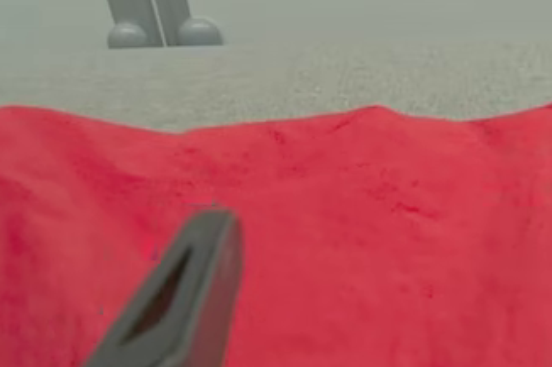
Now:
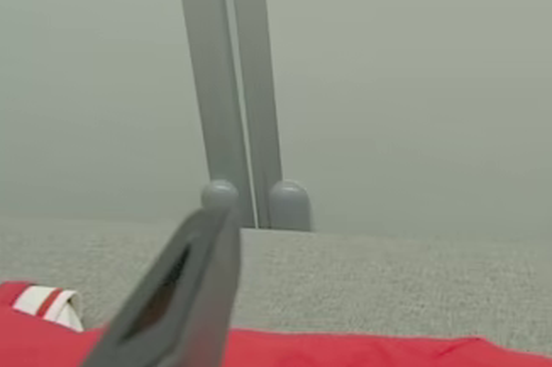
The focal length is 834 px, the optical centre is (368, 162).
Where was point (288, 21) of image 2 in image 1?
out of view
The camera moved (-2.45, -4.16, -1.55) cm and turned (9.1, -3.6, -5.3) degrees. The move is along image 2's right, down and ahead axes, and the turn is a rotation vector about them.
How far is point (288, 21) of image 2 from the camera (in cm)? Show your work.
In image 1: out of view, so can't triangulate
Depth: about 75.8 cm
